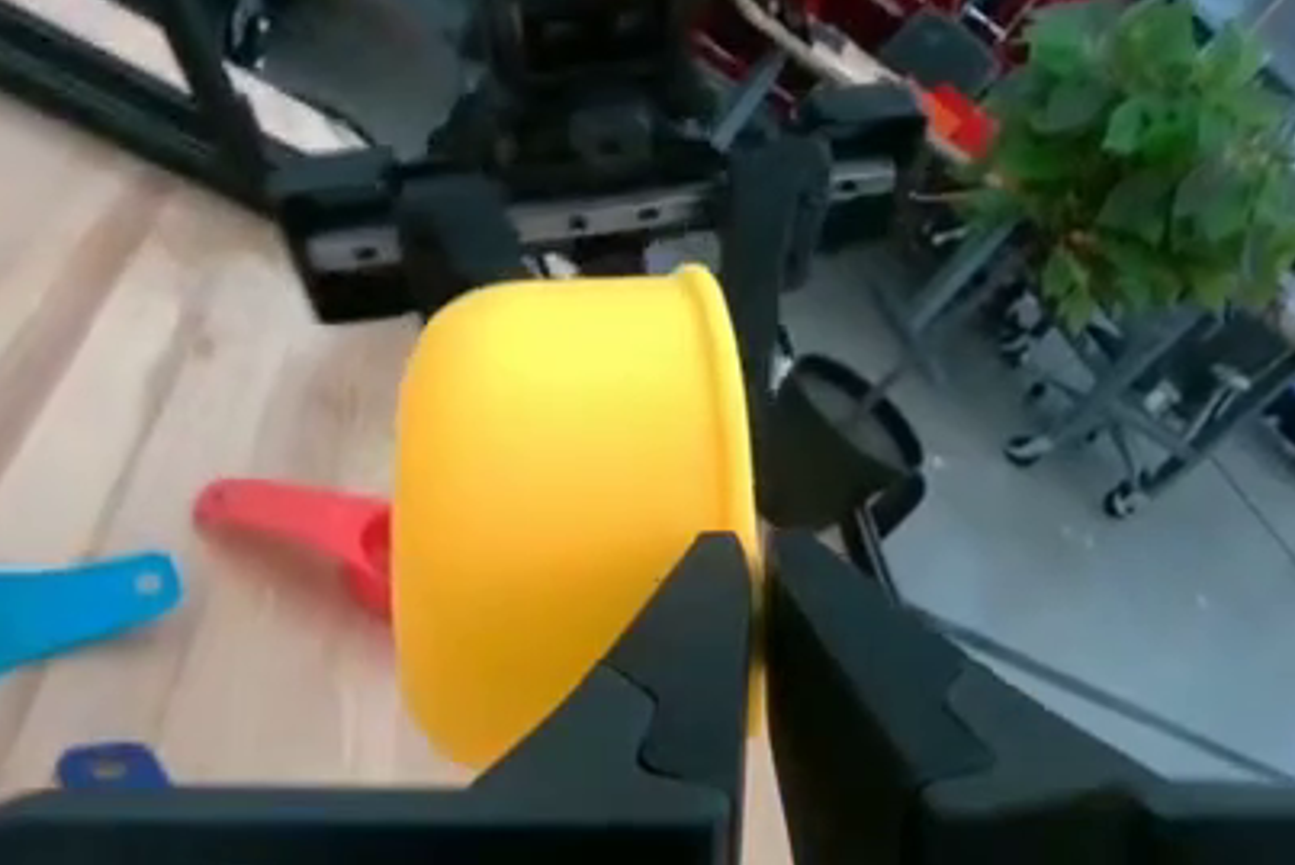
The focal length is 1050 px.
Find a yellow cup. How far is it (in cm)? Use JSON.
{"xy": [573, 406], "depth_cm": 11.5}
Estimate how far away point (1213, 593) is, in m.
3.817
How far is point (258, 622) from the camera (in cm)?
44.7
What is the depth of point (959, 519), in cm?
305.9
